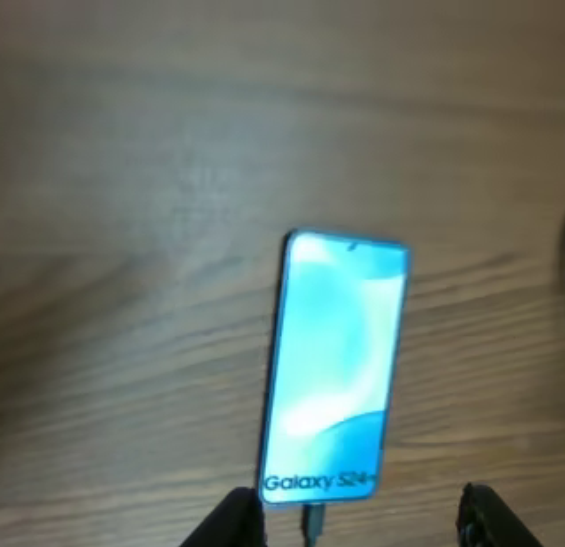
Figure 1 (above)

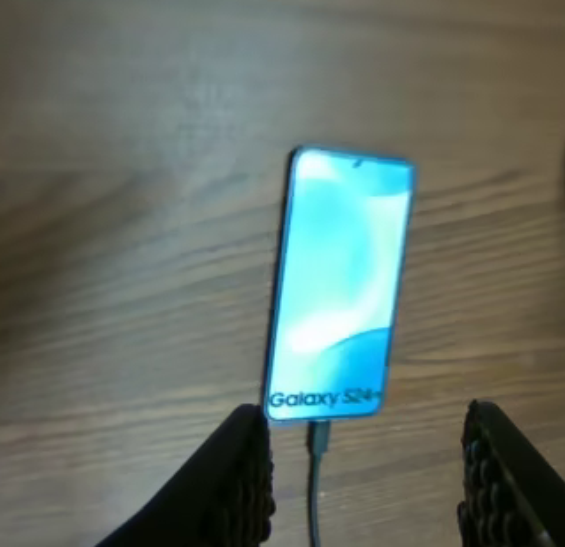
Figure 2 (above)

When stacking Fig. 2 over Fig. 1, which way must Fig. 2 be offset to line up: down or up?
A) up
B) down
B) down

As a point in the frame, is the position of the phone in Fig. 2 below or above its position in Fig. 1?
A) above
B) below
A) above

